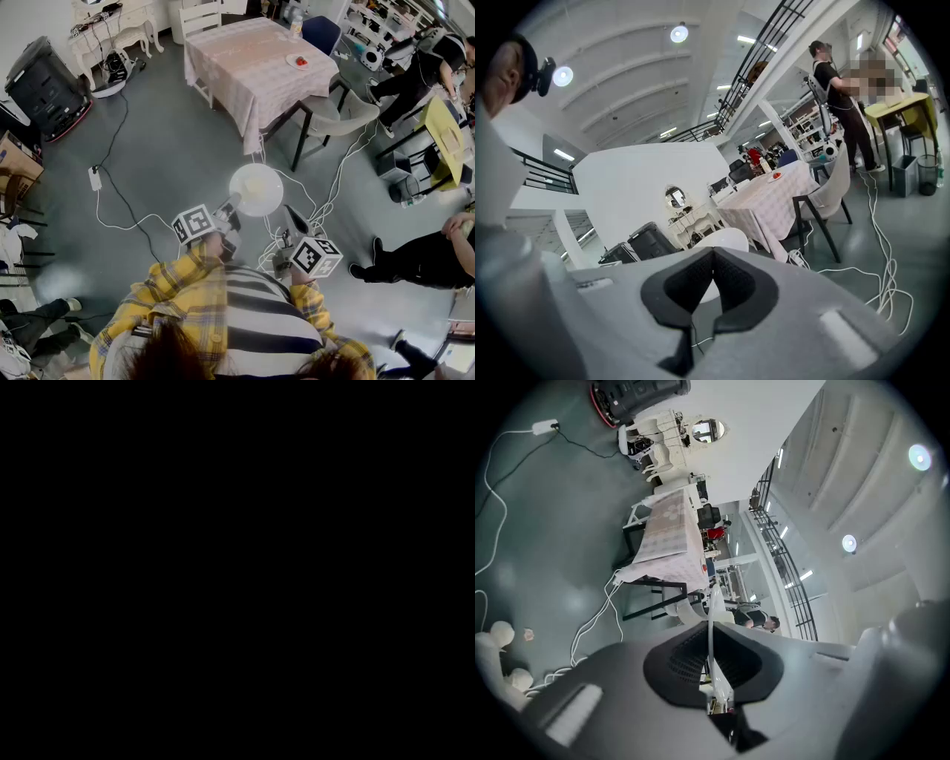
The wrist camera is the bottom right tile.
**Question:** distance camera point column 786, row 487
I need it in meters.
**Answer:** 4.538 meters

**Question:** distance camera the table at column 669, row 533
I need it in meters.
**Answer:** 0.644 meters

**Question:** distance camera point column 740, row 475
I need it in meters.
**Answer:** 2.045 meters

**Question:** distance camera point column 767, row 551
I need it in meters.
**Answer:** 3.778 meters

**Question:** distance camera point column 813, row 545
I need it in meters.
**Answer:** 3.723 meters

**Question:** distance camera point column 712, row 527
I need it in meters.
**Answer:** 2.249 meters

